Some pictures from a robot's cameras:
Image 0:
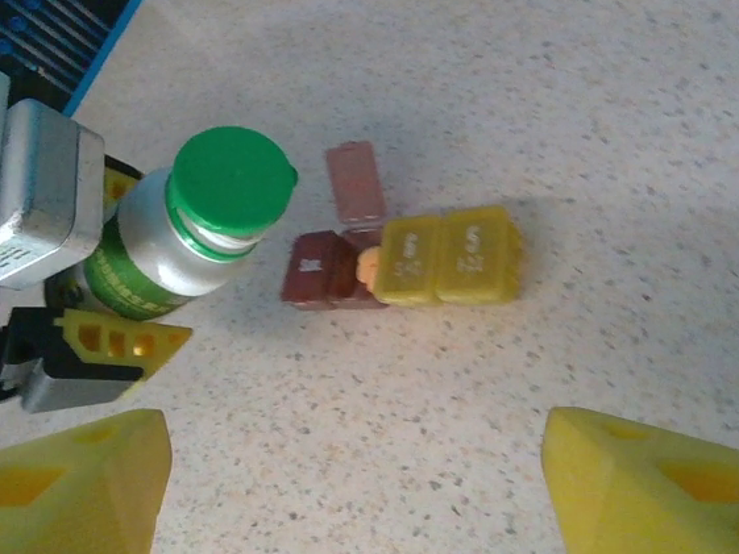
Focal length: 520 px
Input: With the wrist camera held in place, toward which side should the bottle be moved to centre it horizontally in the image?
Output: right
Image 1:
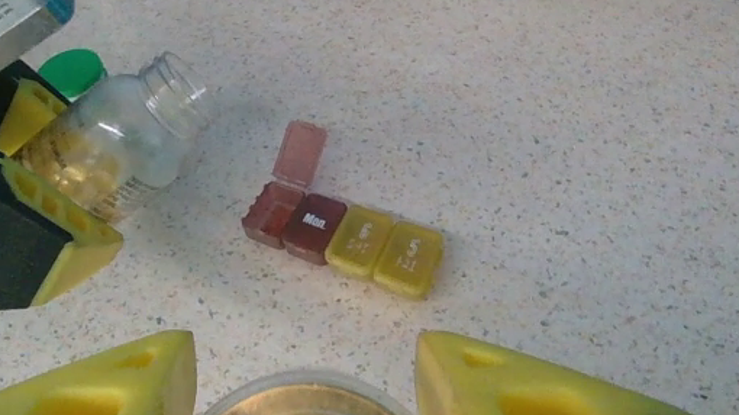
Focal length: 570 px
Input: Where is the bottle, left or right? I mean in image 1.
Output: left
